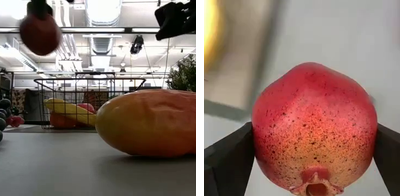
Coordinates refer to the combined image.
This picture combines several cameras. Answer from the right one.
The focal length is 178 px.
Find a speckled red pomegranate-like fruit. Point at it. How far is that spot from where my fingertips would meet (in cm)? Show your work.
Where the fingertips would meet: pixel (313, 131), depth: about 11.0 cm
Speckled red pomegranate-like fruit: pixel (313, 128), depth: about 7.8 cm
Ahead = object depth - fingertip depth = 7.8 - 11.0 = -3.2 cm
Right of the fingertips: about -0.3 cm
Down from the fingertips: about -0.7 cm
Straight-line distance = sqrt(ahead^2 + right^2 + down^2) = sqrt((-3.2)^2 + (-0.3)^2 + (-0.7)^2) = 3.3 cm
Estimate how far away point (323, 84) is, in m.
0.086
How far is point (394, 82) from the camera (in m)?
0.318
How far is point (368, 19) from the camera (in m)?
0.285
